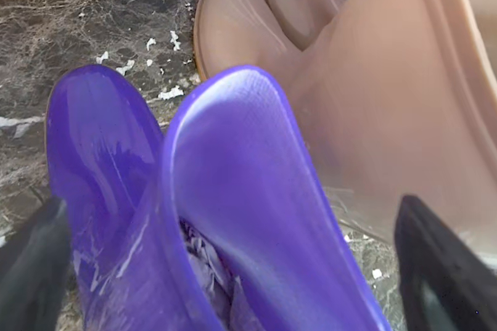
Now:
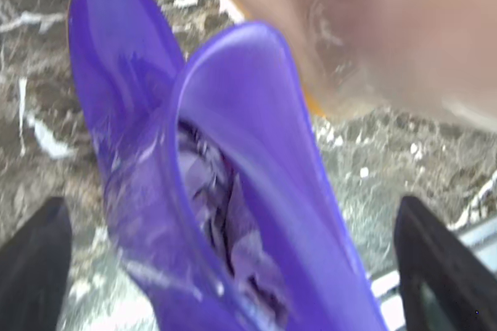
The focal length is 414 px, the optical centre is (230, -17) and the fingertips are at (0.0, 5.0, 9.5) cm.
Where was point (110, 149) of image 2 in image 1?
[90, 267]
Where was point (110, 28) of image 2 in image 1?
[90, 120]
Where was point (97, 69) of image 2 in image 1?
[77, 170]
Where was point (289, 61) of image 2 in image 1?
[286, 107]
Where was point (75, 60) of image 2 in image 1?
[53, 164]
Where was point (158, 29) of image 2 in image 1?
[142, 121]
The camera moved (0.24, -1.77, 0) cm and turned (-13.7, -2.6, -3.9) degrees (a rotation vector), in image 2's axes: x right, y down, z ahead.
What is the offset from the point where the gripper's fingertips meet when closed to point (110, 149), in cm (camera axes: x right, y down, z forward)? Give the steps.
Match in image 1: (90, 267)
Lens distortion: small, but non-square pixels can throw off triangulation
Depth by eye ~ 30.6 cm
Right of the camera ~ -8.9 cm
Down from the camera ~ 11.5 cm
From the fingertips = (right, down, depth) - fingertips = (-8.9, 11.5, 30.6) - (0.0, 5.0, 9.5) = (-8.9, 6.5, 21.1) cm
Between the fingers? no
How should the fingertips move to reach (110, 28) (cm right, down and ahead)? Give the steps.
Match in image 1: (90, 120)
Lens distortion: small, but non-square pixels can throw off triangulation
Depth by eye ~ 33.0 cm
Right of the camera ~ -9.6 cm
Down from the camera ~ 3.3 cm
From the fingertips = (right, down, depth) - fingertips = (-9.6, 3.3, 33.0) - (0.0, 5.0, 9.5) = (-9.6, -1.7, 23.5) cm
Between the fingers? no
